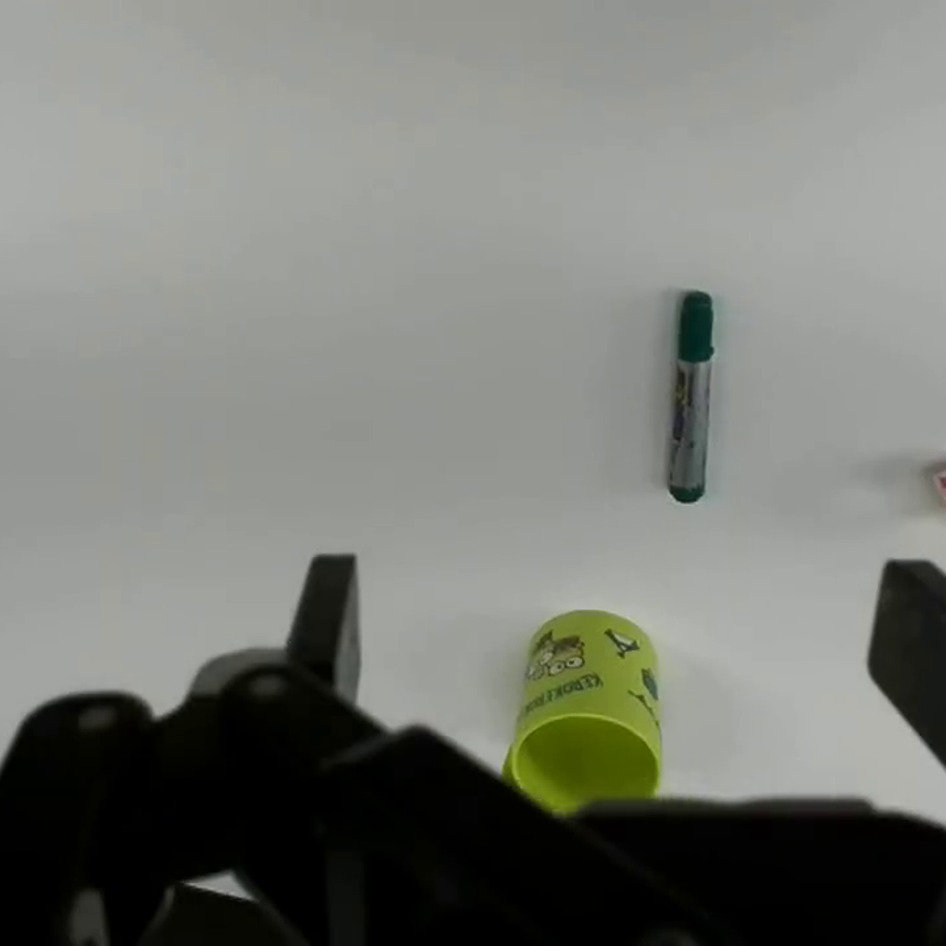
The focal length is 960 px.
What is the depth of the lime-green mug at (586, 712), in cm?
55.3
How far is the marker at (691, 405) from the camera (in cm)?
54.1
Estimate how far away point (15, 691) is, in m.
0.741
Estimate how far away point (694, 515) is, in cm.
56.5
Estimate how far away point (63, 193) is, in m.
0.534
